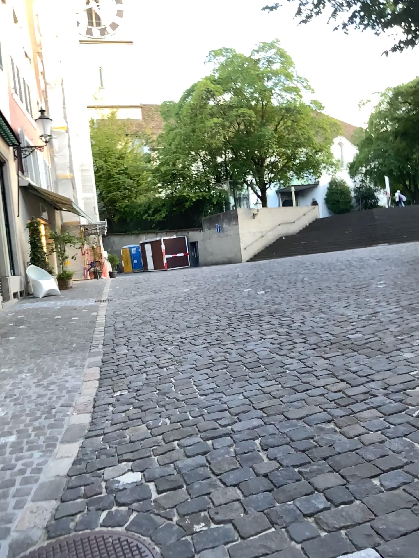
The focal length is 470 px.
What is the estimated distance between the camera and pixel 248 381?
12.4 feet

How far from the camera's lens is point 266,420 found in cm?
295

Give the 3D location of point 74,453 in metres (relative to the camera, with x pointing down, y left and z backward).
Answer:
(1.12, 0.83, -2.89)

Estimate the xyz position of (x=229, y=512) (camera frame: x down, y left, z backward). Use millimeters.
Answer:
(1068, -92, -2082)

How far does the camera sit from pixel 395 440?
2514 millimetres

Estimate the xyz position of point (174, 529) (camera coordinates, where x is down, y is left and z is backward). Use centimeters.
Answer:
(111, 15, -202)

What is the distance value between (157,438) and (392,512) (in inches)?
58.2

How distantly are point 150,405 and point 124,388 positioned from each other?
59 cm

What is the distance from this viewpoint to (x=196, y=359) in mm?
4645

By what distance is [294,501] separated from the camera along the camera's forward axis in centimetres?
208

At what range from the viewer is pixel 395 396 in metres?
3.04

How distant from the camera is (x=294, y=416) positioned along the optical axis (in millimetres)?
2957

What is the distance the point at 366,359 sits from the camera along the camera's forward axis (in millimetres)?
3857

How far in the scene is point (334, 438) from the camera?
2.61 m

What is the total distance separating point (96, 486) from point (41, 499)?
0.28 meters
